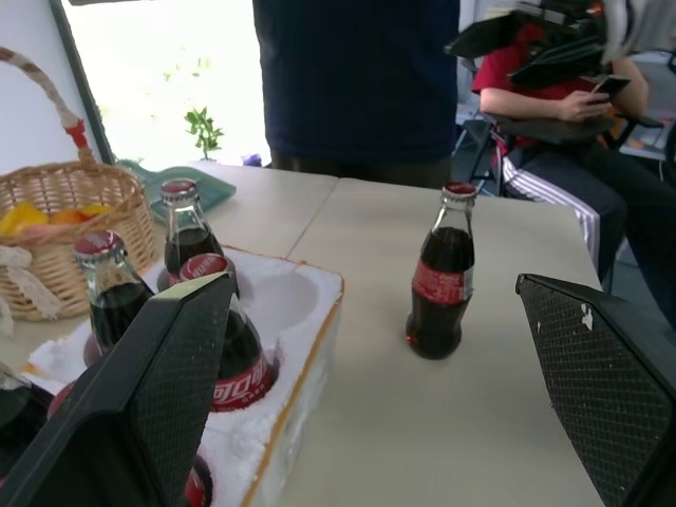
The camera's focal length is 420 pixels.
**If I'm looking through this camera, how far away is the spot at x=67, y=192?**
22.0 inches

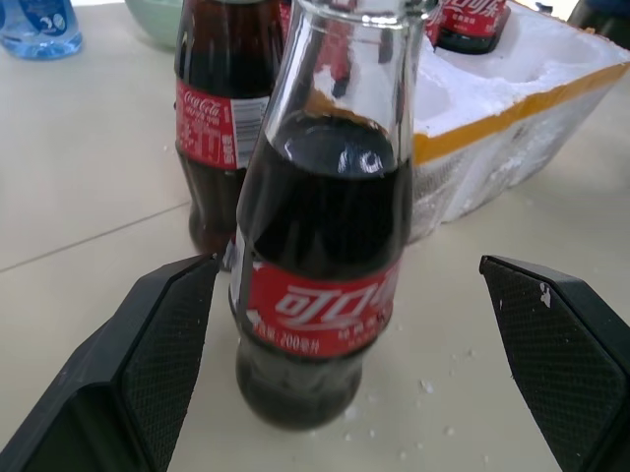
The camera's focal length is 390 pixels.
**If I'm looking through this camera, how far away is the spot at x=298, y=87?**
3.7 inches

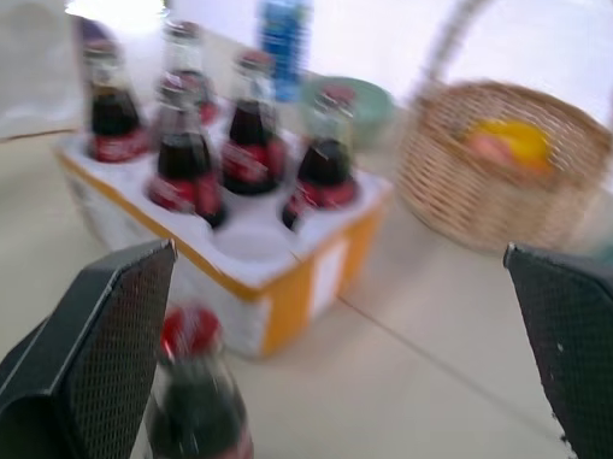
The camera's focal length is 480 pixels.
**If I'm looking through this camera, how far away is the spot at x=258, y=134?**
15.6 inches

